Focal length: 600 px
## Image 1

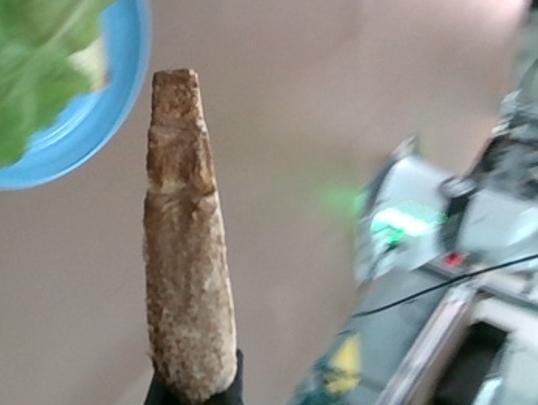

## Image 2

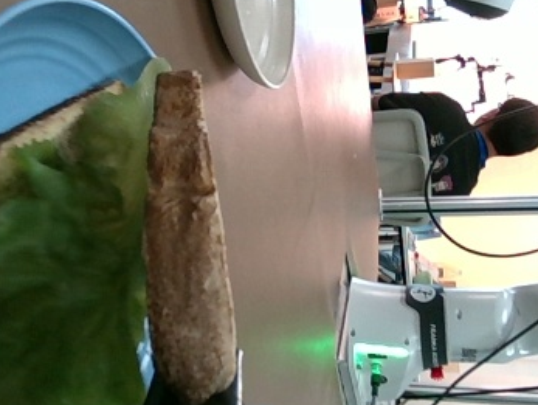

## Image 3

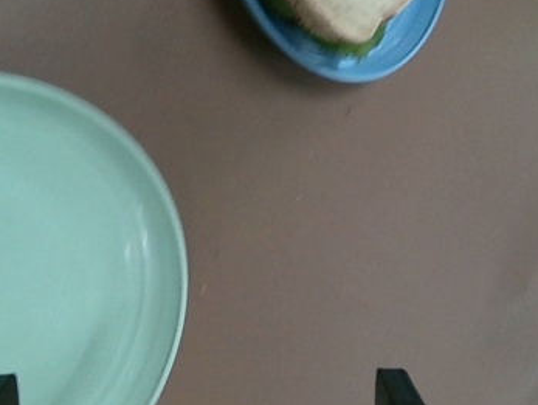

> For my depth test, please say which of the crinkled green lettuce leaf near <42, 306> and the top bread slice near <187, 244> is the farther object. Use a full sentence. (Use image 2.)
Depth comparison of the crinkled green lettuce leaf near <42, 306> and the top bread slice near <187, 244>: the farther is the crinkled green lettuce leaf.
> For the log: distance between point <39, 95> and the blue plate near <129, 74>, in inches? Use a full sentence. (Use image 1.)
From point <39, 95> to the blue plate near <129, 74> it is 3.7 in.
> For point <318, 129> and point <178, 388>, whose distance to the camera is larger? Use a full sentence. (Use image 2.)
Between point <318, 129> and point <178, 388>, the greater distance from the camera belongs to point <318, 129>.
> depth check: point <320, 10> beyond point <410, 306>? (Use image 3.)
no
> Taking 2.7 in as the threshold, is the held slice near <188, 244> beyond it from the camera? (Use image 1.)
yes
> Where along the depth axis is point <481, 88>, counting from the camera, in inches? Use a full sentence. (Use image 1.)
Point <481, 88> is at a depth of 54.7 in.
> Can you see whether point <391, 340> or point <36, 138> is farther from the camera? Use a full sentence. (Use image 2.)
When point <391, 340> and point <36, 138> are compared by camera distance, the farther is point <391, 340>.
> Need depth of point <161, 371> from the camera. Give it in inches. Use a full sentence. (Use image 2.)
The distance from the camera to point <161, 371> is 5.1 in.
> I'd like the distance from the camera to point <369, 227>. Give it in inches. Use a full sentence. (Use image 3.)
Point <369, 227> lies at roughly 17.1 in from the camera.
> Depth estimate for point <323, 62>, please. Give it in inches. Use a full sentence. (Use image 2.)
The range from the camera to point <323, 62> is 35.3 in.
